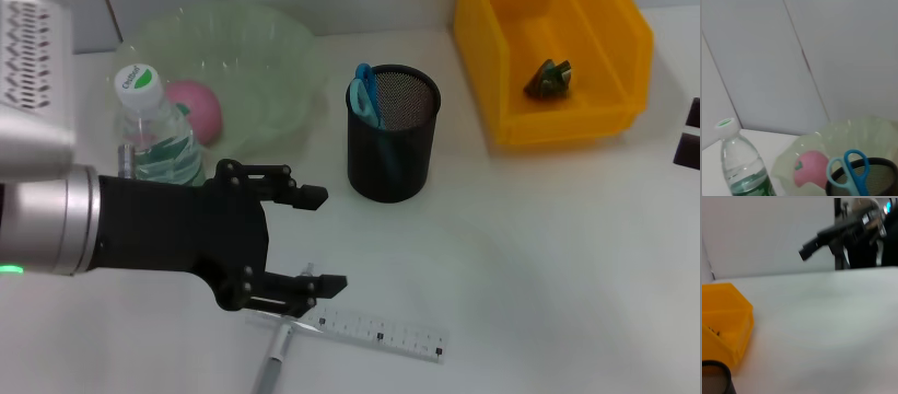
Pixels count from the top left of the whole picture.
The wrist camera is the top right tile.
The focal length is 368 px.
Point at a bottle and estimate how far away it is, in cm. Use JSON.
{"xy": [742, 167], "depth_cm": 52.5}
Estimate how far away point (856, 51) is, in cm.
62.7
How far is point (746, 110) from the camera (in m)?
1.019
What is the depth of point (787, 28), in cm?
74.2
